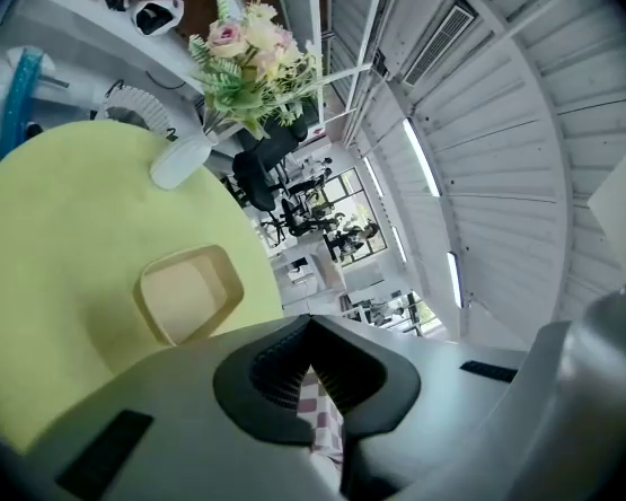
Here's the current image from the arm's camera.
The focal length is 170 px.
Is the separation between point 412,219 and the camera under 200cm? No
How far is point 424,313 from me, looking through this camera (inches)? 163.1in
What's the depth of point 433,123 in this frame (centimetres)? 185.4cm
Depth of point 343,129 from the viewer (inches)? 162.1in
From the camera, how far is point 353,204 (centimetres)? 423.0cm
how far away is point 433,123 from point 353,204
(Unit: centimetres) 259.8cm
